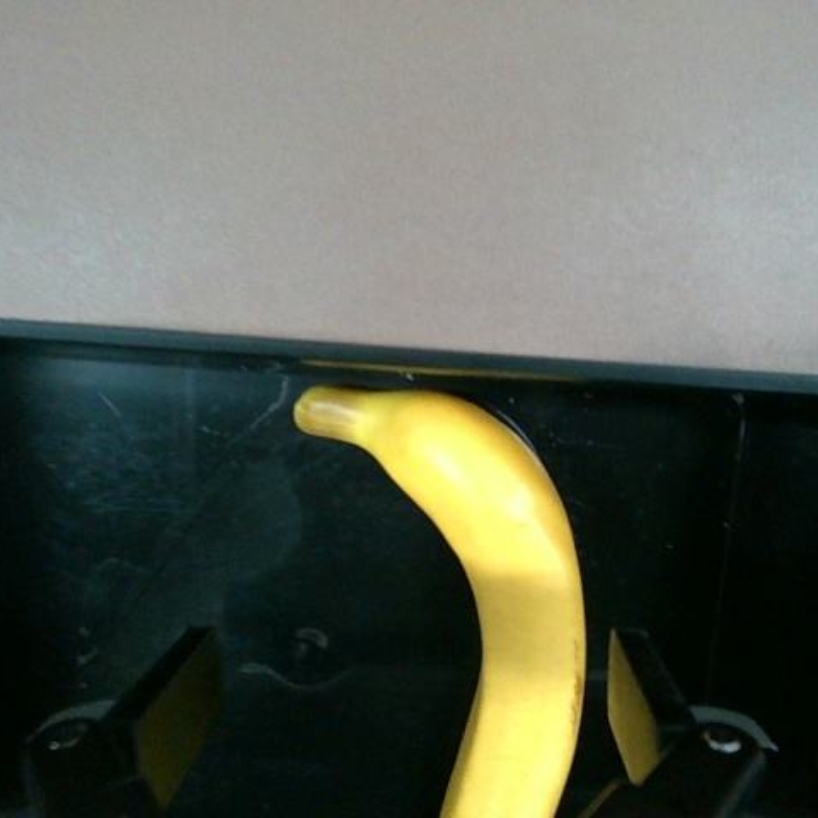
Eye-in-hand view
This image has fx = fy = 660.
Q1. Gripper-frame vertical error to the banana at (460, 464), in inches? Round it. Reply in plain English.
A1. The up/down offset of the banana at (460, 464) from the tool axis, in the gripper's frame, is 2 inches up.

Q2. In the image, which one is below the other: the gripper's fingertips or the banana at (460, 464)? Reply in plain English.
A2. In the image, the gripper's fingertips are below the banana at (460, 464).

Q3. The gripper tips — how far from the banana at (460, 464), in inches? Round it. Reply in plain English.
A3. Right now, the banana at (460, 464) is 2 inches from the gripper tips.

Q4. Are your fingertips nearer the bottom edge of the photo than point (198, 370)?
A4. Yes.

